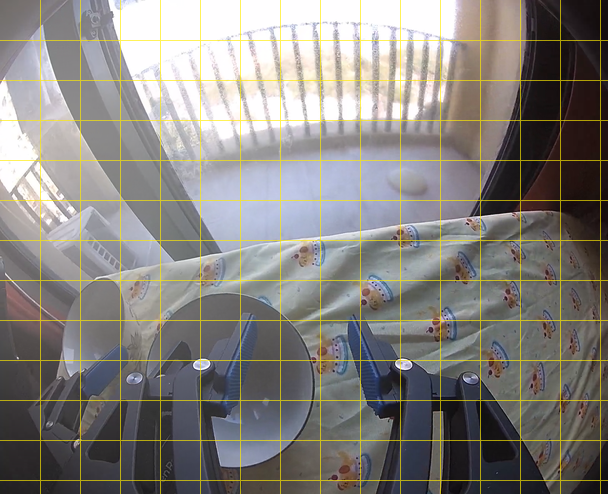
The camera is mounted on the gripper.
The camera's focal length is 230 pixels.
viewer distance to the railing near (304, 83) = 11.1 inches
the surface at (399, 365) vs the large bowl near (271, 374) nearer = The surface at (399, 365)
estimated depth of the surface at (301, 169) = 16.3 inches
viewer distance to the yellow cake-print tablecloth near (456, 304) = 8.2 inches
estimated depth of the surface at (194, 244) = 18.3 inches
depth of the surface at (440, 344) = 7.4 inches
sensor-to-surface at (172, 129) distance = 11.9 inches
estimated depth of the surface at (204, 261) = 10.6 inches
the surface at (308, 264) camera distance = 9.9 inches
